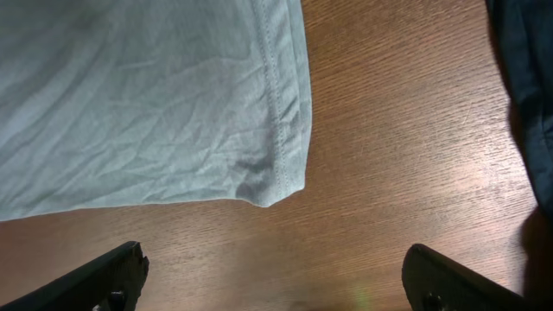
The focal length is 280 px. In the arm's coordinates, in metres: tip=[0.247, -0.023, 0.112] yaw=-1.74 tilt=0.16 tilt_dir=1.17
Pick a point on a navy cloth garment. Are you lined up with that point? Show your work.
Navy cloth garment: at (521, 17)
Going straight down, the gripper lands at: (301, 139)
Offset right in the picture ≈ 0.116 m
Offset up in the picture ≈ 0.080 m
Picture right, in the arm's axes = (cos(yaw), sin(yaw)) = (cos(-1.74), sin(-1.74)) = (-0.168, -0.986)
Picture up, in the arm's axes = (-sin(yaw), cos(yaw)) = (0.986, -0.168)
Move = offset right * picture right + offset up * picture up = 0.116 * (-0.168, -0.986) + 0.080 * (0.986, -0.168) = (0.059, -0.128) m
New position = tip + move = (0.247, -0.023) + (0.059, -0.128) = (0.306, -0.151) m
Length of the move = sqrt(0.059^2 + (-0.128)^2) = 0.141 m
Lined up (within 0.02 m)? 0.141 >= 0.02, so no
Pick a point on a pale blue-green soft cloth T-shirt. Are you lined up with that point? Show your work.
Pale blue-green soft cloth T-shirt: at (156, 92)
Going straight down, the gripper lands at: (301, 139)
Offset right in the picture ≈ -0.110 m
Offset up in the picture ≈ 0.032 m
Picture right, in the arm's axes = (cos(yaw), sin(yaw)) = (cos(-1.74), sin(-1.74)) = (-0.168, -0.986)
Picture up, in the arm's axes = (-sin(yaw), cos(yaw)) = (0.986, -0.168)
Move = offset right * picture right + offset up * picture up = -0.110 * (-0.168, -0.986) + 0.032 * (0.986, -0.168) = (0.050, 0.103) m
New position = tip + move = (0.247, -0.023) + (0.050, 0.103) = (0.297, 0.080) m
Length of the move = sqrt(0.050^2 + 0.103^2) = 0.114 m
Lined up (within 0.02 m)? 0.114 >= 0.02, so no
